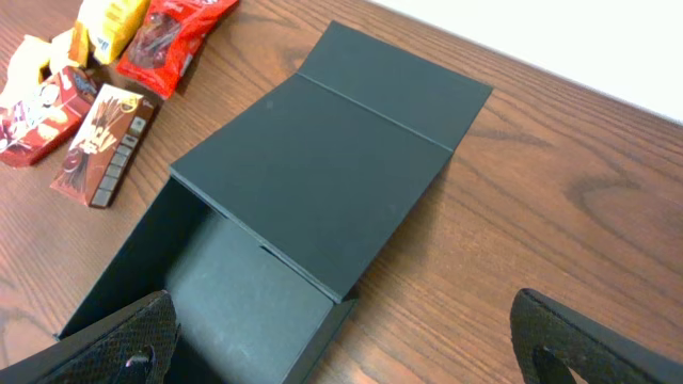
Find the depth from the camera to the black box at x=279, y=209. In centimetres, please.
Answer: 29.9 centimetres
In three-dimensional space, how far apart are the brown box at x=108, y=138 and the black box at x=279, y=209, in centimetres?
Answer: 26.6 centimetres
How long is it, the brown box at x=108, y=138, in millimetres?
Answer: 145 millimetres
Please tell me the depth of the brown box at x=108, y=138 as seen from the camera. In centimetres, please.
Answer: 41.4 centimetres
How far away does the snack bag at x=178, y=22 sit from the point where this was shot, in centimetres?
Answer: 43.3 centimetres
